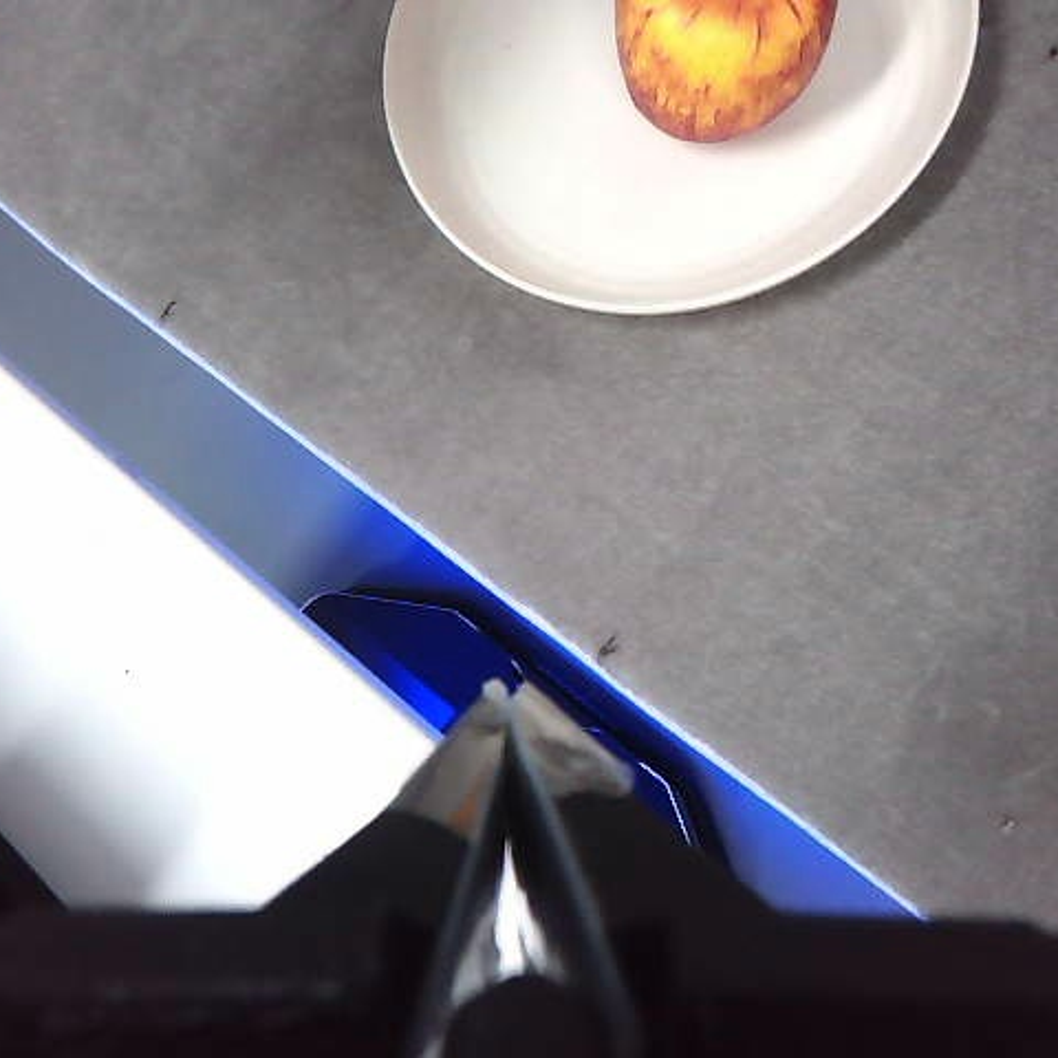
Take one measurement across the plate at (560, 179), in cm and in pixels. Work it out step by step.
Real size ≈ 17.9 cm
Edges: (397, 157), (929, 157)
Size in the image = 929 − 397 = 532 px
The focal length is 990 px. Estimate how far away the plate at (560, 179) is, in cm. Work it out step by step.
Distance = focal length × real size ÷ size in the image = 990 × 17.9 ÷ 532 = 33.3 cm
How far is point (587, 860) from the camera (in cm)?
8.8
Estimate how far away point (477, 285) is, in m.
0.36
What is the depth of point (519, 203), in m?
0.36
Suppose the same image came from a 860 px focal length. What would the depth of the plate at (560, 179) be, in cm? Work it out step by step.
Distance = focal length × real size ÷ size in the image = 860 × 17.9 ÷ 532 = 28.9 cm
